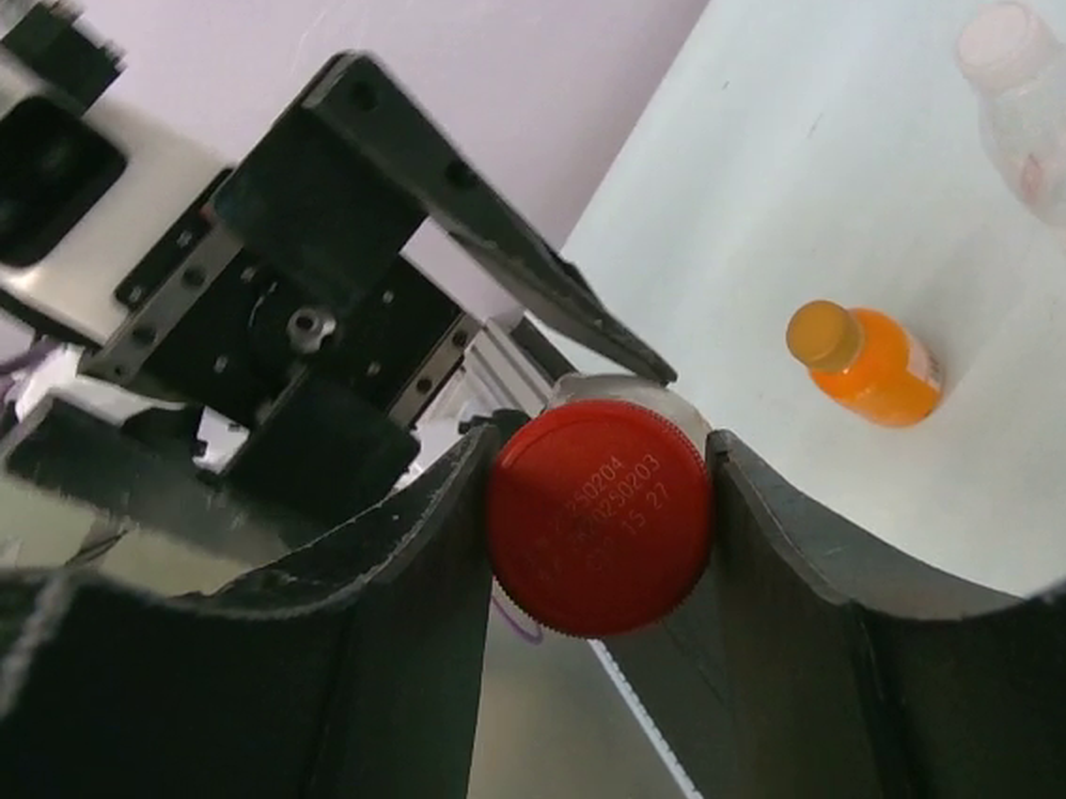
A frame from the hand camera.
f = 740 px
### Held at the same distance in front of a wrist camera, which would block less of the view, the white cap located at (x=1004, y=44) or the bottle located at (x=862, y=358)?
the white cap

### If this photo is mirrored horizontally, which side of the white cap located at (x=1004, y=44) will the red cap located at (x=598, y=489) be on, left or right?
right

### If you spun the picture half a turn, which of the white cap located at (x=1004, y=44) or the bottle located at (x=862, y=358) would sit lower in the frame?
the white cap

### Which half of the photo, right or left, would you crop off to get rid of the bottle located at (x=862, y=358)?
right

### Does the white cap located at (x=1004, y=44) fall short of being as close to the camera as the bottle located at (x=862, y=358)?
no

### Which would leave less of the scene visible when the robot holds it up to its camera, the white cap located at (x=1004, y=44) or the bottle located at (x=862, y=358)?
the bottle

